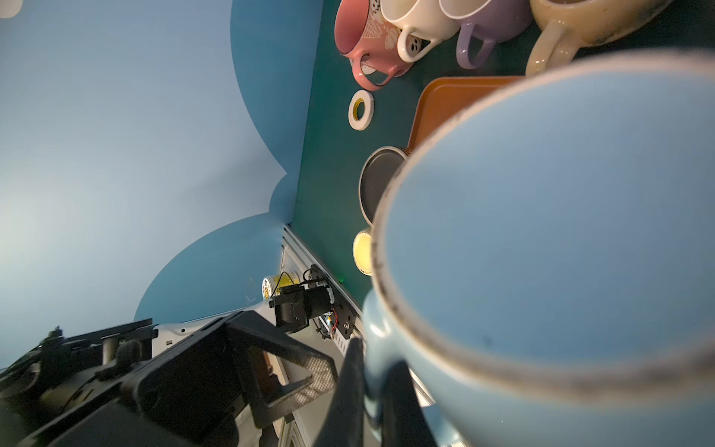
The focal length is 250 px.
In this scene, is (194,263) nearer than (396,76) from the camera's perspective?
No

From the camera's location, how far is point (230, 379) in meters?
0.16

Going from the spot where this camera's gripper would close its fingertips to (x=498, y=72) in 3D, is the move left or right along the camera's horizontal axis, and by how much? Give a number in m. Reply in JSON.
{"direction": "right", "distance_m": 0.172}

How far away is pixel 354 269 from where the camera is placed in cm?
54.4

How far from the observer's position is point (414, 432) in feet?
0.19

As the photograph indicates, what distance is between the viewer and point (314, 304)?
1.834ft

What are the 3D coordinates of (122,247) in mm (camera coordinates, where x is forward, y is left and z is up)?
(600, 567, -88)

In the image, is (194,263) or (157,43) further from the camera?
(194,263)

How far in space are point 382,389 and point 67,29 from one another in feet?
2.34

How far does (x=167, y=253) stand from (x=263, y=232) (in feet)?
0.80

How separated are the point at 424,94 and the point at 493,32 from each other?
4.77 inches

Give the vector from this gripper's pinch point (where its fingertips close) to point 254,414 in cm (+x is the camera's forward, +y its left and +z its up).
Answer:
(6.7, 6.8, -7.4)

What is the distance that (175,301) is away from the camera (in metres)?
0.72

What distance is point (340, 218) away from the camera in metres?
0.58

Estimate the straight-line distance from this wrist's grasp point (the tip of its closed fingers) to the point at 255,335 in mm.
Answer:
90

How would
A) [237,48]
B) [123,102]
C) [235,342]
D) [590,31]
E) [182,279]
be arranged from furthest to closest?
[182,279] → [237,48] → [123,102] → [590,31] → [235,342]

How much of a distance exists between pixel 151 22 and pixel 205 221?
41.9 cm

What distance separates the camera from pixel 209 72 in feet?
1.86

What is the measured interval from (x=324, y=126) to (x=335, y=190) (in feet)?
0.53

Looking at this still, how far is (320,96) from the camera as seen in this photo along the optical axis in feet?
2.13

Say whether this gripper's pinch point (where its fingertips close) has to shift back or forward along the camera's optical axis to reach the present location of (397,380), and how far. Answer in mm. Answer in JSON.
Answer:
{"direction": "back", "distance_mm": 24}

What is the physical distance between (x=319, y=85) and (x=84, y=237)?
24.71 inches

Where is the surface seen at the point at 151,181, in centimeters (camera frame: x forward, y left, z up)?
(58.3, 48.2, 5.9)

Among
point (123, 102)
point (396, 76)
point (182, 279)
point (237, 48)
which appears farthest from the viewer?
point (182, 279)

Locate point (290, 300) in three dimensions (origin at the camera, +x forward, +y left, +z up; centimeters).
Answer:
(52.3, 14.2, -17.9)

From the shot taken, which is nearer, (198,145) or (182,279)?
(198,145)

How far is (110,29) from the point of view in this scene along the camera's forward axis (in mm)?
460
